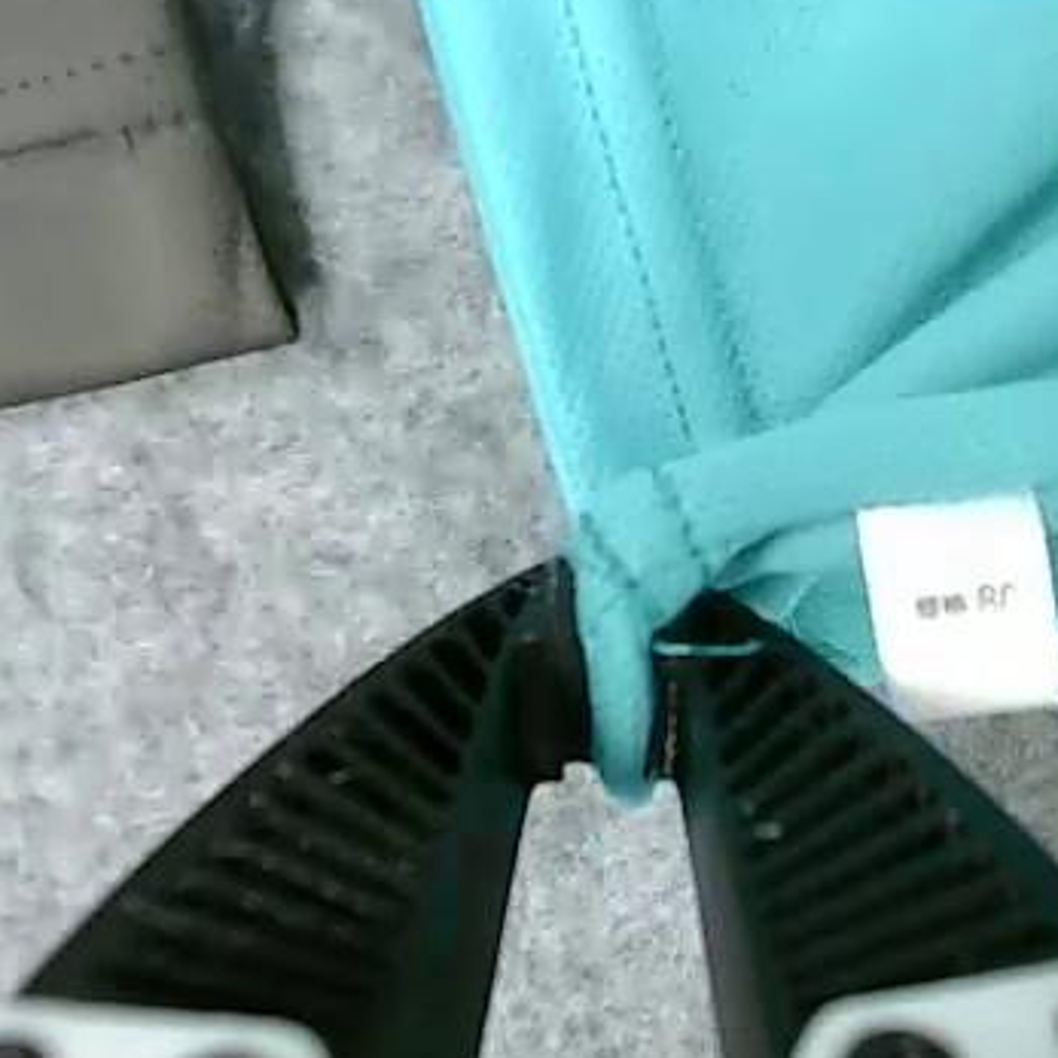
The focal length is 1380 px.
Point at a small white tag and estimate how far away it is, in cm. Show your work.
Position in the image: (955, 574)
Opposite edges: (949, 505), (976, 711)
Apparent size = √((976 - 949)² + (711 - 505)²) = 208 px
Physical size ≈ 1.9 cm
Depth = focal length × physical size / apparent size = 1380 × 1.9 / 208 = 12.6 cm
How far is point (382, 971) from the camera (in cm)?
8.2
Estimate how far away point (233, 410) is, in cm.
15.1
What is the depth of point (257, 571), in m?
0.156
